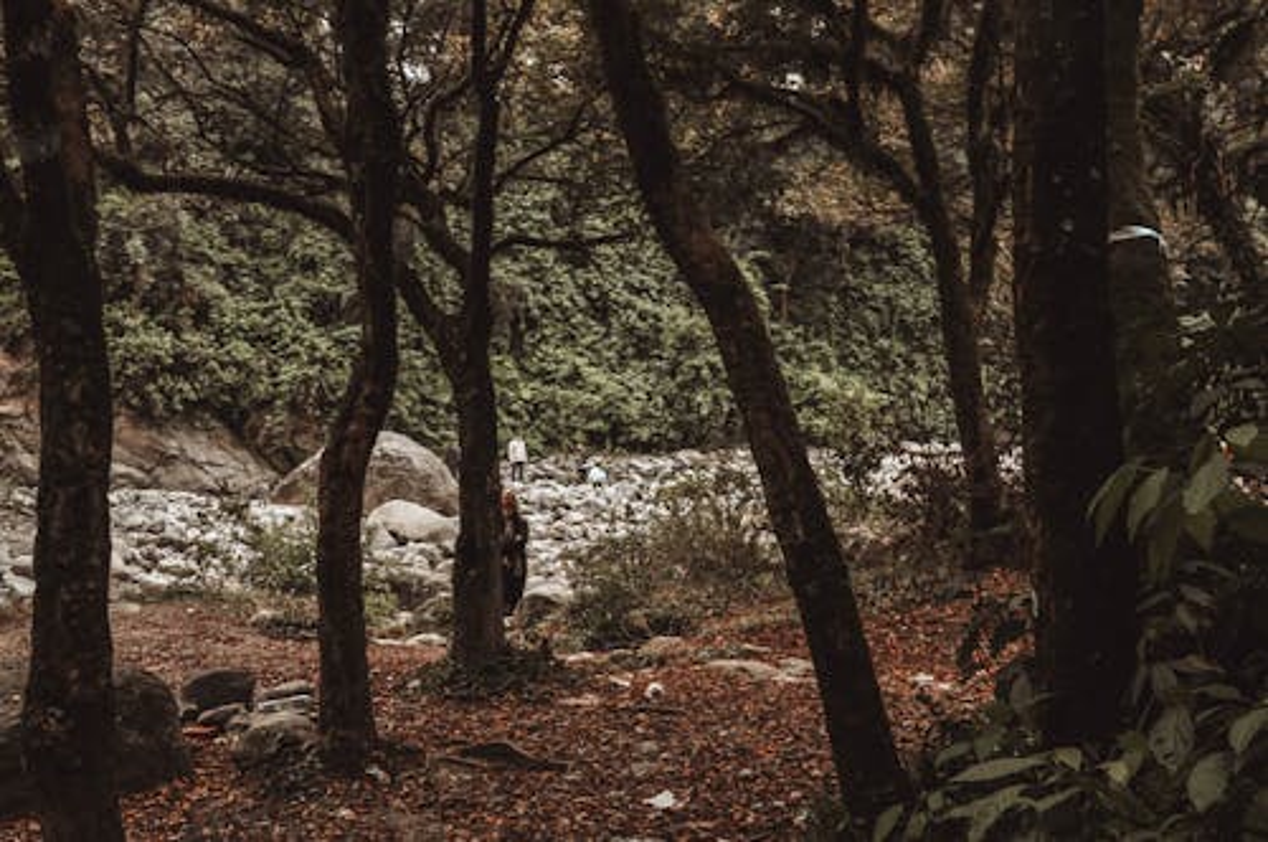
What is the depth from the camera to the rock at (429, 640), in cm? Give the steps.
Opposite edges: (405, 640), (448, 640)
Actual size parallel to the image plane: about 38.9 cm
Size in the image = 448 - 405 = 43 px
Focal length: about 1140 px
Depth = focal length * actual size / size in the image = 1140 * 38.9 / 43 = 1031.3 cm
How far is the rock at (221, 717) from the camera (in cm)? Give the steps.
Opposite edges: (196, 724), (246, 707)
Actual size parallel to the image plane: about 32.0 cm
Size in the image = sqrt((246 - 196)^2 + (724 - 707)^2) = 53 px
Depth = focal length * actual size / size in the image = 1140 * 32.0 / 53 = 688.3 cm
